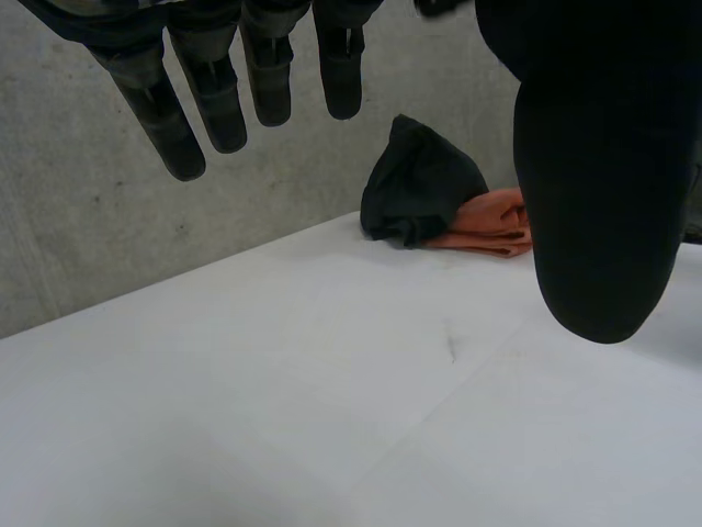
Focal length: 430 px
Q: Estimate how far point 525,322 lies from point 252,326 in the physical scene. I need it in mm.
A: 310 millimeters
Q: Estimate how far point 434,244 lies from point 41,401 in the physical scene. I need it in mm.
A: 552 millimeters
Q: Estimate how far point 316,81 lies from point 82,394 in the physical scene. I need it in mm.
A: 704 millimeters
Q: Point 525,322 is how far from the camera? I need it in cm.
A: 45.5 centimeters
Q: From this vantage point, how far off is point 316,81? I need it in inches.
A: 34.4 inches
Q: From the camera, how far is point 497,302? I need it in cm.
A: 50.5 centimeters
